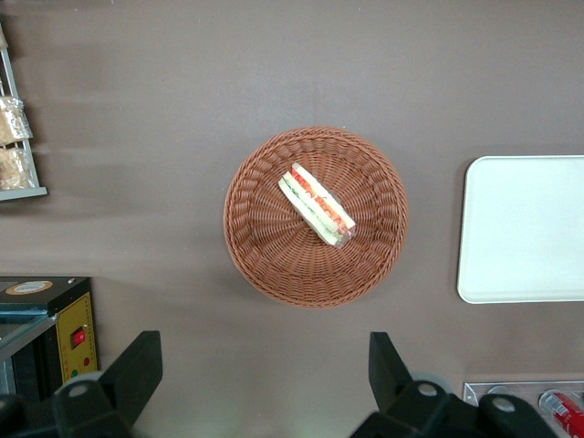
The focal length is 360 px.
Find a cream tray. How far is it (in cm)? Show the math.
Pixel: (524, 229)
Endpoints: (520, 156), (520, 302)
Apparent size = 302 - 156 = 146 px
Actual size: about 26.7 cm
Distance from the camera = focal length * actual size / apparent size = 360 * 26.7 / 146 = 65.8 cm
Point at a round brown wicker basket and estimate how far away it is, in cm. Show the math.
Pixel: (259, 255)
Endpoints: (224, 204), (406, 230)
Apparent size = sqrt((406 - 224)^2 + (230 - 204)^2) = 184 px
Actual size: about 29.1 cm
Distance from the camera = focal length * actual size / apparent size = 360 * 29.1 / 184 = 56.9 cm
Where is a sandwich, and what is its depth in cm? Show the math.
Pixel: (314, 204)
Endpoints: (303, 217), (330, 193)
Apparent size = sqrt((330 - 303)^2 + (217 - 193)^2) = 36 px
Actual size: about 5.3 cm
Distance from the camera = focal length * actual size / apparent size = 360 * 5.3 / 36 = 53.0 cm
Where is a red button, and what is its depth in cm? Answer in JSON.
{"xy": [78, 337], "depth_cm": 58.1}
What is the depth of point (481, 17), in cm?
56.3
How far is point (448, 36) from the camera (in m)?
0.567
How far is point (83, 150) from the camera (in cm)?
58.3
